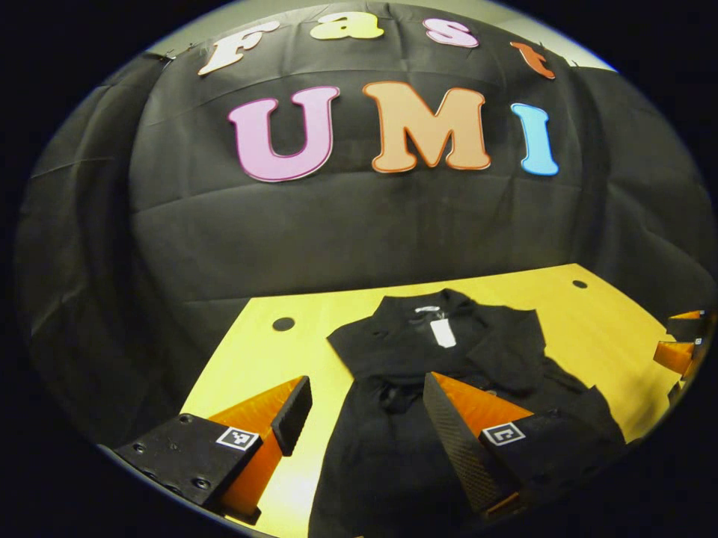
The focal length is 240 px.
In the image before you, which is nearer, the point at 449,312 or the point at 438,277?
the point at 449,312

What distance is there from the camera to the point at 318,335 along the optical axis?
433 millimetres

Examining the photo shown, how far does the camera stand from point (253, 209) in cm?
56.9

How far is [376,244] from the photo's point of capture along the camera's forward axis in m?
0.625

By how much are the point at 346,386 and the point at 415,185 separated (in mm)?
523

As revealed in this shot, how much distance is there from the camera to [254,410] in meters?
0.082

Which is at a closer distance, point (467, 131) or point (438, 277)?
point (467, 131)

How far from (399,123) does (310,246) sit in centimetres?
43.1

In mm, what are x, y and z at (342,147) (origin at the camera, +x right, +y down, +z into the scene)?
(-43, -338, 509)

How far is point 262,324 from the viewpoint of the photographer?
47.6 centimetres

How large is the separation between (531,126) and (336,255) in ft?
2.453

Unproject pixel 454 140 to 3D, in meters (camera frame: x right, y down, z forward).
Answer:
(0.242, -0.378, 0.488)

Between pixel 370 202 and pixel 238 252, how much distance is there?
1.305 feet

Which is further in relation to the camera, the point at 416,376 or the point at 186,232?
the point at 186,232

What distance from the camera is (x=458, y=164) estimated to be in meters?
0.521

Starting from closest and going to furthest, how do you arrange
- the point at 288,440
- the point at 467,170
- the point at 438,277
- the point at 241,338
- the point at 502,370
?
the point at 288,440 → the point at 502,370 → the point at 241,338 → the point at 467,170 → the point at 438,277

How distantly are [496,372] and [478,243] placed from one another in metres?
0.471

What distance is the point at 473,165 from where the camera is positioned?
1.706ft

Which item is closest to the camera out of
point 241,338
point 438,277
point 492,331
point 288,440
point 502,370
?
point 288,440

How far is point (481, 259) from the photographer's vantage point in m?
0.648

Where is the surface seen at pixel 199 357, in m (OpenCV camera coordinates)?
(-0.586, 0.364, 0.663)

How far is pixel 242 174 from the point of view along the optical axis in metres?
0.534

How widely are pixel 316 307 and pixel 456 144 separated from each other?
58.1 cm
